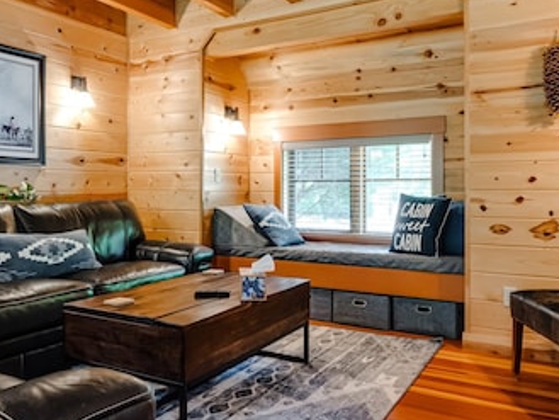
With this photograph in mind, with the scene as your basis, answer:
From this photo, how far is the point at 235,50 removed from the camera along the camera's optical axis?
4.25 m

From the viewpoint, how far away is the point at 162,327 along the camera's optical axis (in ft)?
6.60

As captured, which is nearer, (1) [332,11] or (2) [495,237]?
(2) [495,237]

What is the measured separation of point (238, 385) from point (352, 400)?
1.84 ft

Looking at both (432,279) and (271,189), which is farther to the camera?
(271,189)

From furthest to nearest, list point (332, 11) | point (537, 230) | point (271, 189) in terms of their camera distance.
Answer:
1. point (271, 189)
2. point (332, 11)
3. point (537, 230)

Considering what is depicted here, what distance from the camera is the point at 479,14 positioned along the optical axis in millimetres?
3240

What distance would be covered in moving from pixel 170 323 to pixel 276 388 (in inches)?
32.4

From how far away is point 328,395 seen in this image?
98.8 inches

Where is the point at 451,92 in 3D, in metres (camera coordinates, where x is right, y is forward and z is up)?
(1.39, 4.30, 0.96)

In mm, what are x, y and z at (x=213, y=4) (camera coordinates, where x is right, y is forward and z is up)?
(-513, 3965, 1578)

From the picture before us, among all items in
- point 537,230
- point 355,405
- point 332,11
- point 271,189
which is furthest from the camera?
point 271,189

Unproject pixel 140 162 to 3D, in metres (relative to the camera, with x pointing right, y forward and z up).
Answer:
(-1.25, 4.60, 0.43)

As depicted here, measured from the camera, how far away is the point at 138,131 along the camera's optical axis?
15.1ft

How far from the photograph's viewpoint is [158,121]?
4484mm

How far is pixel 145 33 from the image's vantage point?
4.54 metres

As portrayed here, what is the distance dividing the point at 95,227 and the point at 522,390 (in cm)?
291

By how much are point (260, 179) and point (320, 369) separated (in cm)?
265

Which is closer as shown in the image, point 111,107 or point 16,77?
point 16,77

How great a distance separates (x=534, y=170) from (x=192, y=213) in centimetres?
256

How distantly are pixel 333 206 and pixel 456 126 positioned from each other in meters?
1.29

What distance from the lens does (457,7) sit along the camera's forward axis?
3414 millimetres

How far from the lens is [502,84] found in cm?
319
